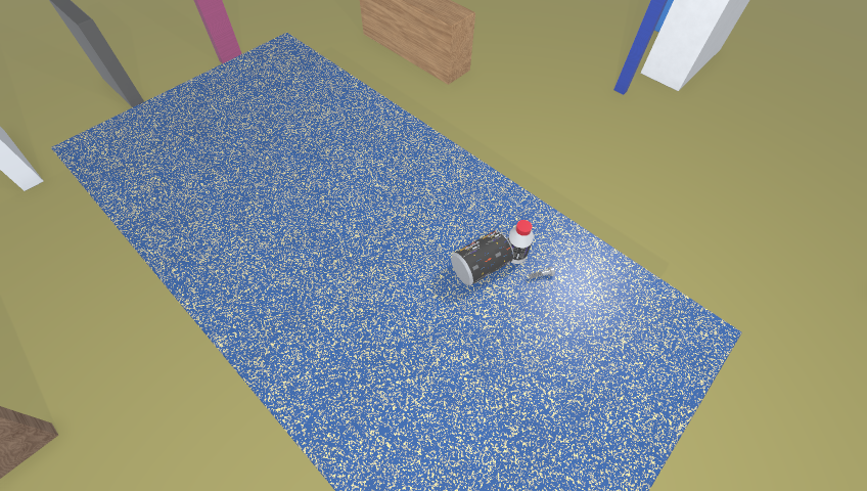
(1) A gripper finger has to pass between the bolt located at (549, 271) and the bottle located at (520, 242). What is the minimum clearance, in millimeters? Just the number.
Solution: 35
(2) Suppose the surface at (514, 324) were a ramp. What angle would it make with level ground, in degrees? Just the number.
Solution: 0
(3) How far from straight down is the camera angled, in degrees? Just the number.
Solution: 34
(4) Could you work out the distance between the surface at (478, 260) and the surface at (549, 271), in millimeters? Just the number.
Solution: 163
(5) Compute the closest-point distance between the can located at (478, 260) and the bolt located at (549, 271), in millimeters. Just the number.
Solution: 44
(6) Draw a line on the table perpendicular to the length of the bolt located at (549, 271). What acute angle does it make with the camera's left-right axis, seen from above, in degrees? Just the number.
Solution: 73
